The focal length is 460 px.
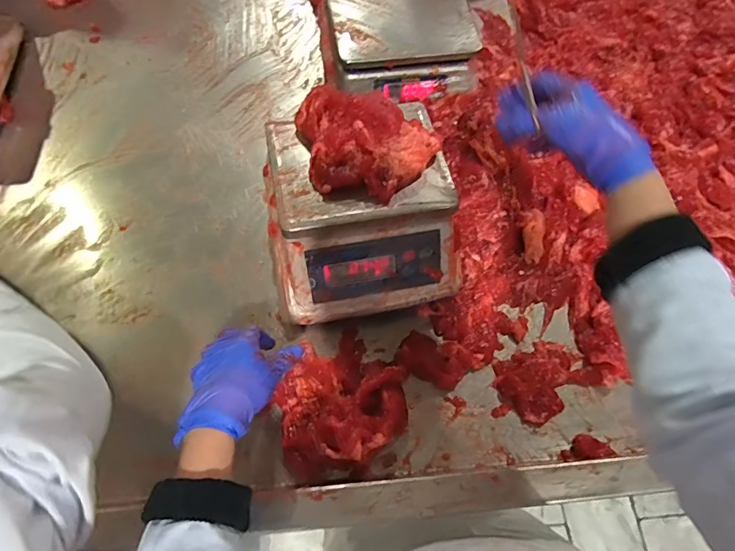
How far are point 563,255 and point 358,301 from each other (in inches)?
12.36

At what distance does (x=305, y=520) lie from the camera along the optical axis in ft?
1.605

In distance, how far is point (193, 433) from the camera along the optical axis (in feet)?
1.237

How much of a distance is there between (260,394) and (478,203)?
428 millimetres

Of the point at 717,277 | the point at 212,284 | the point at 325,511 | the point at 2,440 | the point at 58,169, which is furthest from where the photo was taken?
the point at 58,169

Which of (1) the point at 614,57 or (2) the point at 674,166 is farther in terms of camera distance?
(1) the point at 614,57

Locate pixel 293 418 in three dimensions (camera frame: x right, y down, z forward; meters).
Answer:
(-0.087, 0.168, 0.536)

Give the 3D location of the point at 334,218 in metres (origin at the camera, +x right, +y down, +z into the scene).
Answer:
(-0.037, -0.064, 0.515)

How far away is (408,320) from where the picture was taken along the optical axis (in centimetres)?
62.4

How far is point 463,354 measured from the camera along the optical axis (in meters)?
0.585

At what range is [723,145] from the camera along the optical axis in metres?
0.642

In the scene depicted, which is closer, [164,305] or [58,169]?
[164,305]

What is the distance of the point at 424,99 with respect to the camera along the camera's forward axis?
2.424ft

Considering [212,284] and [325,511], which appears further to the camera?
[212,284]

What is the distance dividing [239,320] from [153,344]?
0.369 feet

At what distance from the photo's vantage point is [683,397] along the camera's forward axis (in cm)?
32.1

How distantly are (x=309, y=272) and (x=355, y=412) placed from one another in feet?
0.555

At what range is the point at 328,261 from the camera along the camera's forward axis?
0.544 m

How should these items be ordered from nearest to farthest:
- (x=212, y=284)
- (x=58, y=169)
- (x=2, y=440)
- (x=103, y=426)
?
(x=2, y=440) → (x=103, y=426) → (x=212, y=284) → (x=58, y=169)

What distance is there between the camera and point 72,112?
75.9cm

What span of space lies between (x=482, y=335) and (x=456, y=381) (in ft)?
0.235

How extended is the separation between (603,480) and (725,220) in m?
0.391

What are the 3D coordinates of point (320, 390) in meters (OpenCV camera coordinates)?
(-0.057, 0.140, 0.557)
